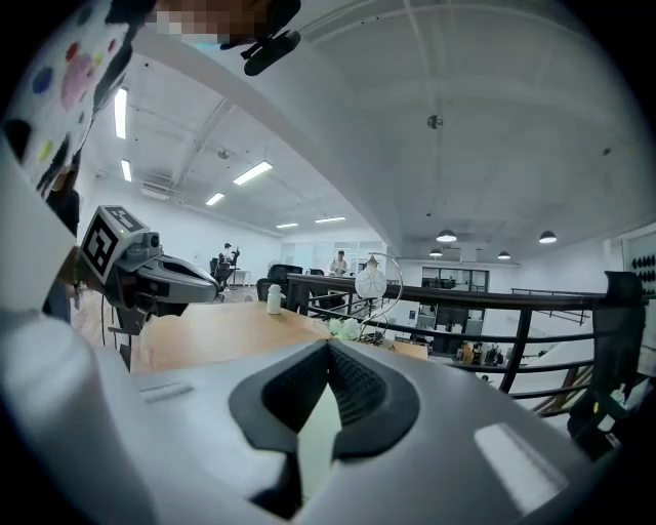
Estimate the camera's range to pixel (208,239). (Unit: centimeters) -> Around 516.0 centimeters.
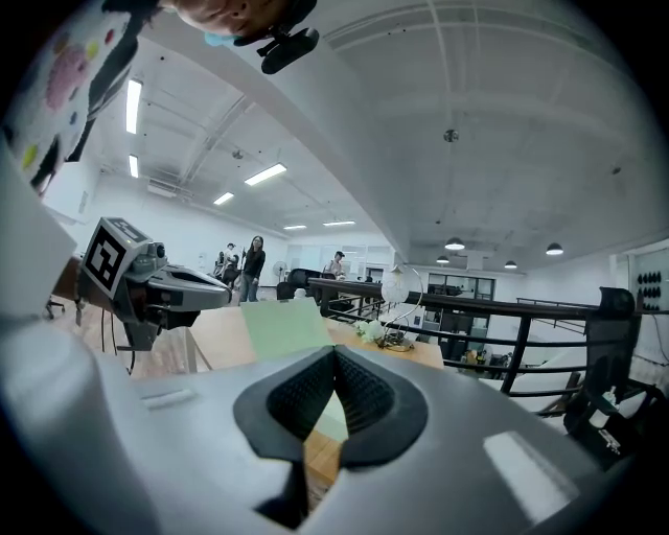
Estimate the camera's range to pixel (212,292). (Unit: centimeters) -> Around 16.2 centimeters.
